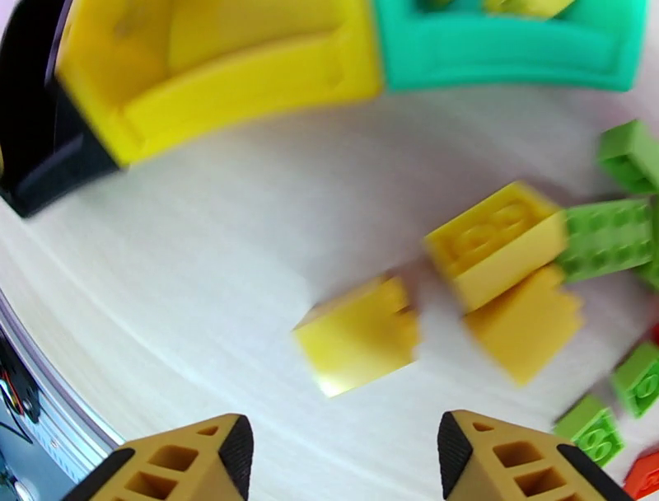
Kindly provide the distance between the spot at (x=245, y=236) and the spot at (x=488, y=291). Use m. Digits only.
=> 0.110
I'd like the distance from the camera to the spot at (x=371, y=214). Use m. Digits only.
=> 0.150
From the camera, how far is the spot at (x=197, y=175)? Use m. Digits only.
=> 0.161
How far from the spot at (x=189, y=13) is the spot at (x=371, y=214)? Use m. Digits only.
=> 0.162
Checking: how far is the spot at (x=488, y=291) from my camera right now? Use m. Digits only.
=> 0.117
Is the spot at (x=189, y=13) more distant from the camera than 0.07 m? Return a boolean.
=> true
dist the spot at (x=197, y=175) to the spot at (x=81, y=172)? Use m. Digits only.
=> 0.066
